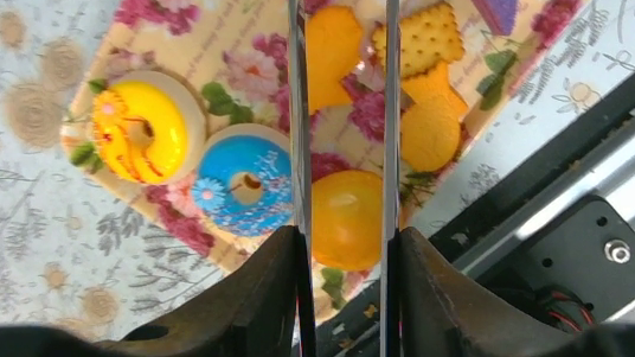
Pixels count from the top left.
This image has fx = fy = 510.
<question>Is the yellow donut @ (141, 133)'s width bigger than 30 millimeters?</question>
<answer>yes</answer>
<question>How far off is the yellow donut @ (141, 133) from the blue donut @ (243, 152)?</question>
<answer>65 millimeters</answer>
